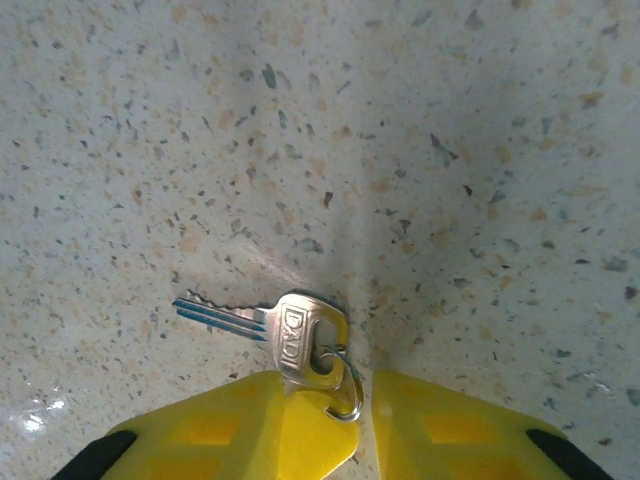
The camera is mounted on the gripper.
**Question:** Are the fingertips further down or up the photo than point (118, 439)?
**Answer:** Up.

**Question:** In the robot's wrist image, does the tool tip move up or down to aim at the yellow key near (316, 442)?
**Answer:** Down.

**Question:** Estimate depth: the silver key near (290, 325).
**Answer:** 3.9 in.

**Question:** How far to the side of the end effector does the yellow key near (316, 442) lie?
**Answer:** 0.1 in left.

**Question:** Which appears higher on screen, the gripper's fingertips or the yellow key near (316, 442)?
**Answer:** The gripper's fingertips.

